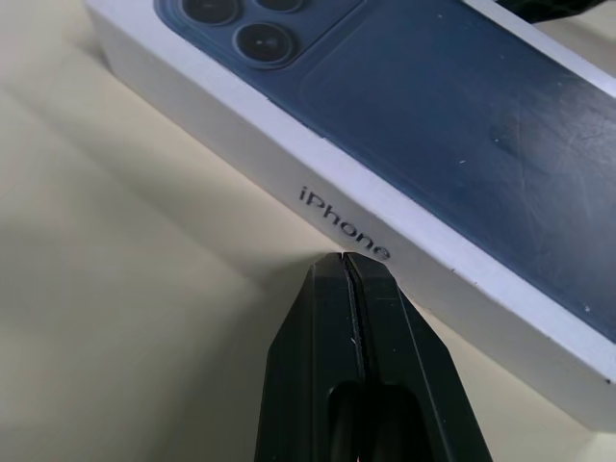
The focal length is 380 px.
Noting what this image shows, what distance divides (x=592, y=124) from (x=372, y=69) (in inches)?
2.38

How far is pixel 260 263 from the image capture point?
0.328 feet

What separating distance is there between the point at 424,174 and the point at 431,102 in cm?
2.1

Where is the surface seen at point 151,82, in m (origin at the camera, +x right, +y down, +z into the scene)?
(-0.041, -0.040, 0.099)

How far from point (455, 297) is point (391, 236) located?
0.85 inches

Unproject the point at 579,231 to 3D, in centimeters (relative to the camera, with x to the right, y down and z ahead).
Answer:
(6.3, 0.0, 8.7)

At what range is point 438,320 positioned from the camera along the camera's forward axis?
3.98 inches

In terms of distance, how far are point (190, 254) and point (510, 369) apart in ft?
0.289

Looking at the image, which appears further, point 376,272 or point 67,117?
point 67,117

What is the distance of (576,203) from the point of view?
0.293 ft

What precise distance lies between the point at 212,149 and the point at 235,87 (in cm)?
2.4

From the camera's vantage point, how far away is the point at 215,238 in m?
0.101

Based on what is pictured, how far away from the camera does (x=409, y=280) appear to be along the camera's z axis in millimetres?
95

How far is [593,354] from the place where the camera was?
77mm

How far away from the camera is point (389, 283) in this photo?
7.5cm

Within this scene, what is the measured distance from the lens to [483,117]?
95 mm

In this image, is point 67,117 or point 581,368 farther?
point 67,117

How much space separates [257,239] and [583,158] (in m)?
0.086

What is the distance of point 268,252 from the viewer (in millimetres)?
101

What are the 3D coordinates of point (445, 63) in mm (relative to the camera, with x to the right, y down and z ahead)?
(36, -45, 99)
